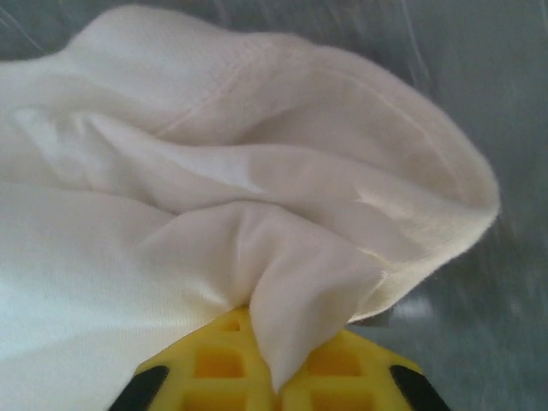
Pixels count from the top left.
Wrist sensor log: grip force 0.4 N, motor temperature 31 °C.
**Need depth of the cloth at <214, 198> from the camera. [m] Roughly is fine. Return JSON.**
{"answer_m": 0.08}

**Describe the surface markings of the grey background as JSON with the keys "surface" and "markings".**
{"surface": "grey, metal-looking", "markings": "light scratches and streaks"}

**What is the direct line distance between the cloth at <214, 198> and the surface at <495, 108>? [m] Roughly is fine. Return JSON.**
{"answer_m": 0.07}

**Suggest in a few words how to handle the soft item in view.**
Grip a fold and lift gently.

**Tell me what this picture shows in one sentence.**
A yellow gripper is pinching a fold of cream-white cloth over a scratched grey surface.

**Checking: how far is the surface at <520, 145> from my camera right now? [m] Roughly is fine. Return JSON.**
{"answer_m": 0.07}

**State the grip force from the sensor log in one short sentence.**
The grip force is 0.4 N.

